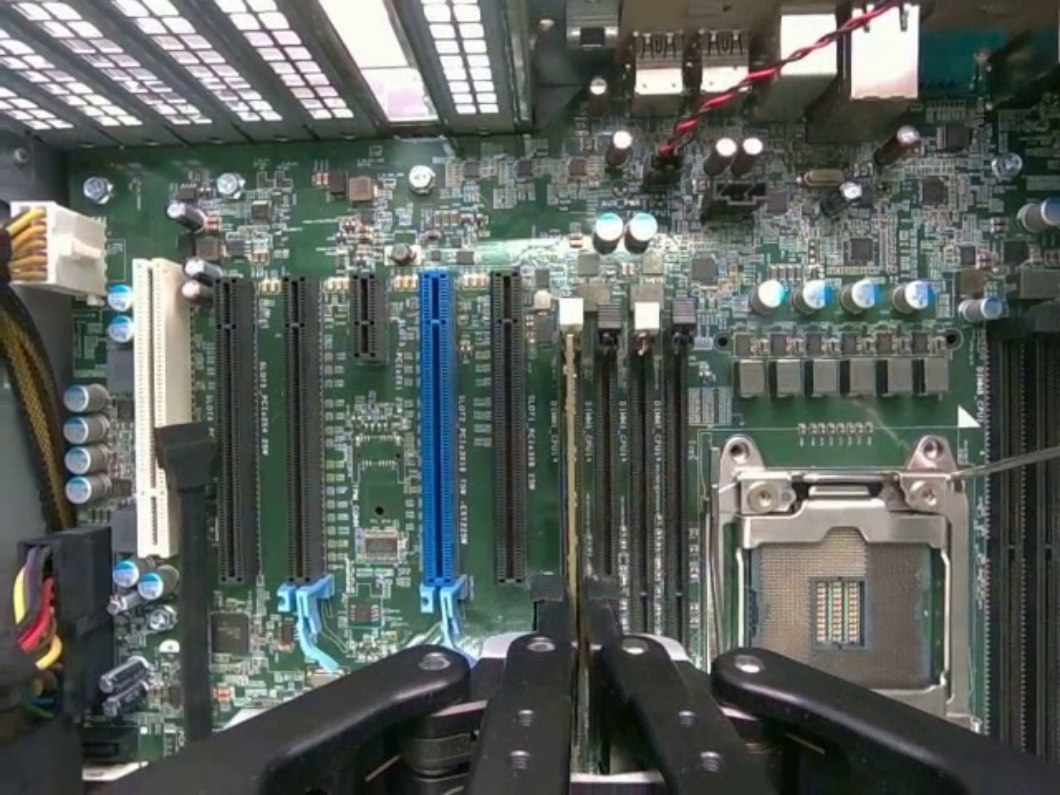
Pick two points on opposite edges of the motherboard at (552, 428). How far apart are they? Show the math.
Actual size ≈ 26.5 cm
Edge pixels: (111, 445), (989, 412)
Apparent size = √((989 − 111)² + (445 − 412)²) = 879 px
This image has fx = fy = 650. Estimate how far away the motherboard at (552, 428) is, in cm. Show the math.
Distance = focal length × actual size / apparent size = 650 × 26.5 / 879 = 19.6 cm
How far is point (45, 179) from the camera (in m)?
0.196
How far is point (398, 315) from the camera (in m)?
0.196
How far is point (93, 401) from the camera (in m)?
0.194
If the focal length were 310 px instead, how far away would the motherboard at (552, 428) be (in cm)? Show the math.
Distance = focal length × actual size / apparent size = 310 × 26.5 / 879 = 9.3 cm
